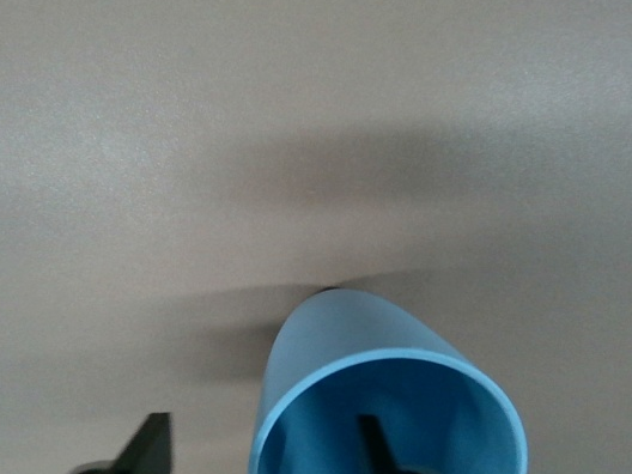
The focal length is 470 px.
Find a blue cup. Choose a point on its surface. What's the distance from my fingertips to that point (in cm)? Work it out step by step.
Where the fingertips would meet: pixel (261, 453), depth ≈ 16.4 cm
Blue cup: pixel (352, 356), depth ≈ 11.7 cm
Forward = object depth - fingertip depth = 11.7 - 16.4 = -4.7 cm
Right of the fingertips ≈ 2.6 cm
Down from the fingertips ≈ -4.3 cm
Distance = √(forward² + right² + down²) = √((-4.7)² + 2.6² + (-4.3)²) = 6.9 cm
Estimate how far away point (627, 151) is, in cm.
21.4
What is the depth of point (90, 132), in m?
0.199
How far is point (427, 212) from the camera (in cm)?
21.6
